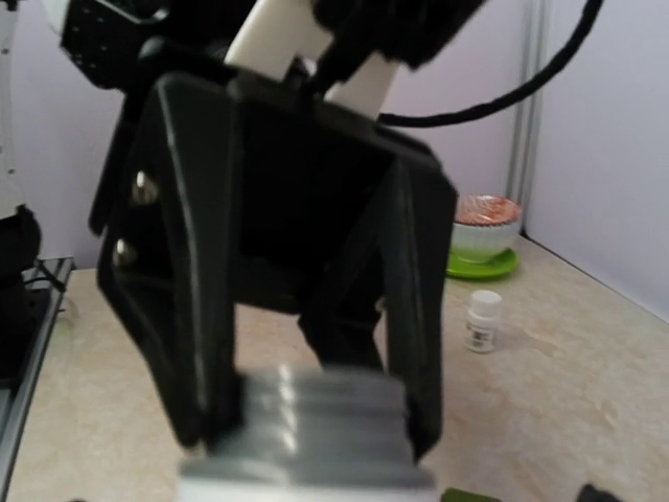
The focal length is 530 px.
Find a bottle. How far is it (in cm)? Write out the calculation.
Position in the image: (484, 316)
Endpoints: (481, 353), (486, 291)
Span in the image = √((486 - 481)² + (353 - 291)²) = 62 px
Actual span ≈ 6.4 cm
Depth = focal length · actual span / span in the image = 530 · 6.4 / 62 = 54.7 cm
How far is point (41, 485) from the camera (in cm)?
34.4
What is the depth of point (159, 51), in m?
0.13
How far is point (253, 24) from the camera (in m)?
0.14
